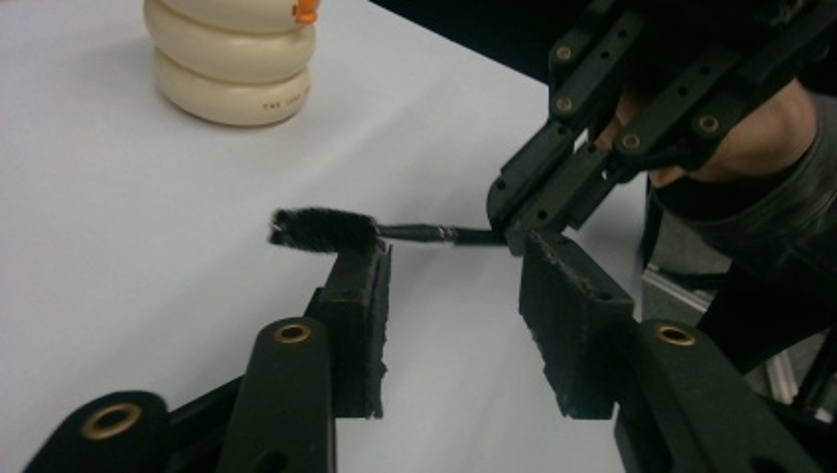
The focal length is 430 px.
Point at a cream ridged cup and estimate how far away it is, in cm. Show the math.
Location: (231, 73)
Edge pixels: (154, 63), (306, 63)
Size in pixels = 306 − 154 = 152 px
True size ≈ 9.3 cm
Depth = focal length × true size / size in pixels = 430 × 9.3 / 152 = 26.3 cm
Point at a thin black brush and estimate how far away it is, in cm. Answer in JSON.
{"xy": [356, 235], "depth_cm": 9.4}
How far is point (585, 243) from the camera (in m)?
0.31
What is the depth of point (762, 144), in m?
0.17
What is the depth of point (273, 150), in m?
0.28
